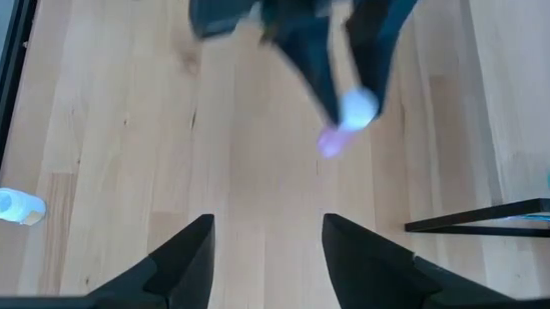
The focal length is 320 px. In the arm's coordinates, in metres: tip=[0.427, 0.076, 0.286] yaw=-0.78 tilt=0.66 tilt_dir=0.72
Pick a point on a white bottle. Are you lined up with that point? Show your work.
White bottle: at (16, 206)
Going straight down, the gripper lands at: (230, 262)
Gap right in the picture ≈ -0.228 m
Gap up in the picture ≈ 0.054 m
Picture right, in the arm's axes = (cos(yaw), sin(yaw)) = (cos(-0.78), sin(-0.78)) = (0.711, -0.703)
Picture up, in the arm's axes = (-sin(yaw), cos(yaw)) = (0.703, 0.711)
Move = gap right × picture right + gap up × picture up = -0.228 × (0.711, -0.703) + 0.054 × (0.703, 0.711) = (-0.124, 0.199) m
Goal = tip + move = (0.427, 0.076) + (-0.124, 0.199) = (0.303, 0.275) m
Distance to move = √((-0.124)² + 0.199²) = 0.234 m
Lined up (within 0.02 m)? 0.234 ≥ 0.02, so no
